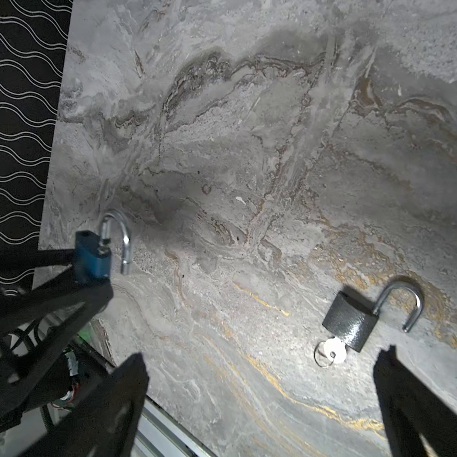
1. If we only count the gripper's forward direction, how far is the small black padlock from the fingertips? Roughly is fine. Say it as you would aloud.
three inches
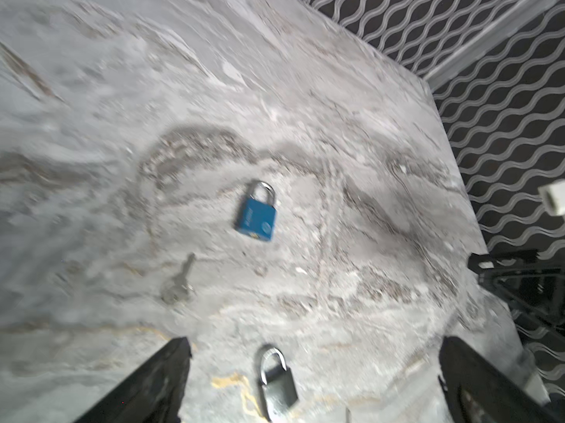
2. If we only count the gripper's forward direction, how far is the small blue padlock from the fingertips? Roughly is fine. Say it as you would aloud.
seven inches
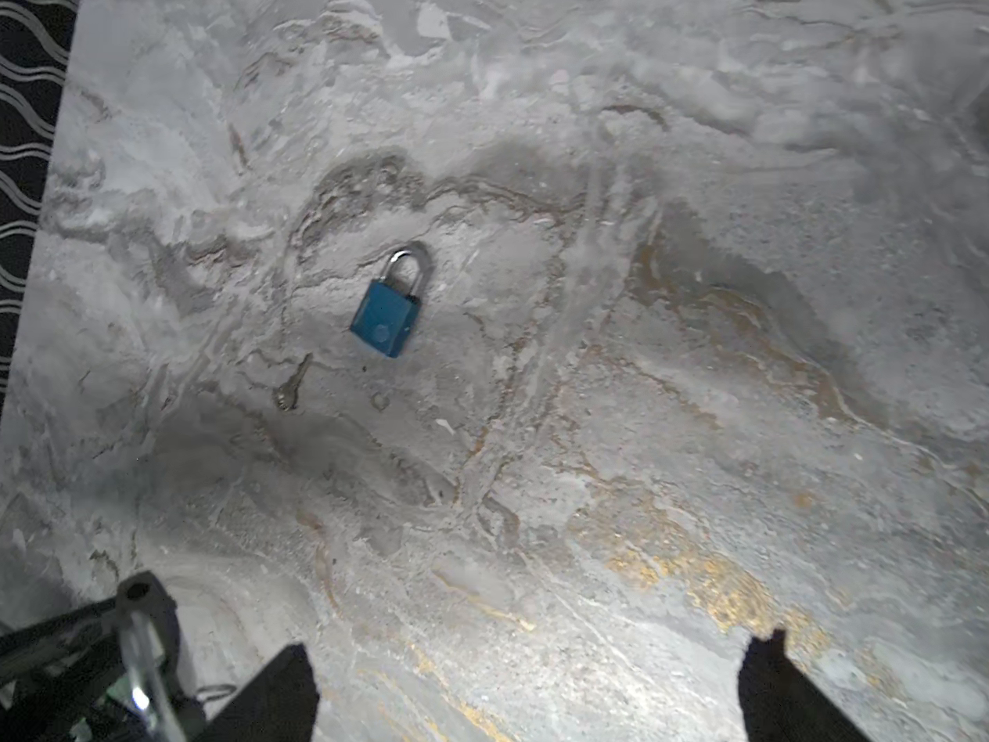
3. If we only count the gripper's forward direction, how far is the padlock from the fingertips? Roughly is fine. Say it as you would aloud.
nine inches
